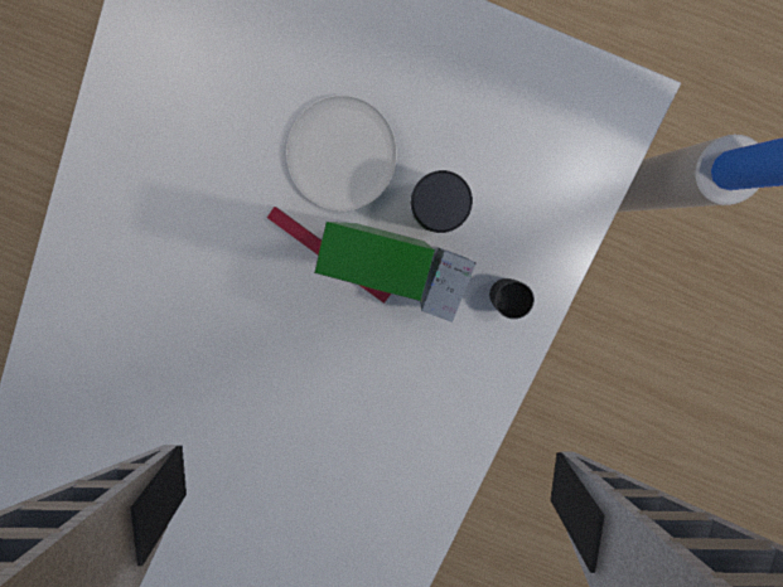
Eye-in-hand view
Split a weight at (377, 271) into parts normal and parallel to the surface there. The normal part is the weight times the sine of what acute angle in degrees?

90°

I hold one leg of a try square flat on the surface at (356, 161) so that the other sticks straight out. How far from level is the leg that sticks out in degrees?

90°

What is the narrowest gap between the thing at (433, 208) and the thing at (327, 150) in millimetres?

36 mm

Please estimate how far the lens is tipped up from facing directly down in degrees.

8°

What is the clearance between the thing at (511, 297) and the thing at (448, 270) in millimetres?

49 mm

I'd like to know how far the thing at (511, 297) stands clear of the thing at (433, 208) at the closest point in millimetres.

100 mm

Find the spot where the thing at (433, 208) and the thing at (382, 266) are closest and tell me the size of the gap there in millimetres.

15 mm

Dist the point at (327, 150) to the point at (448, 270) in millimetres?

252 mm

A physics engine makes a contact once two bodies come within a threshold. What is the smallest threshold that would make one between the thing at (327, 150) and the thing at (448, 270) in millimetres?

111 mm

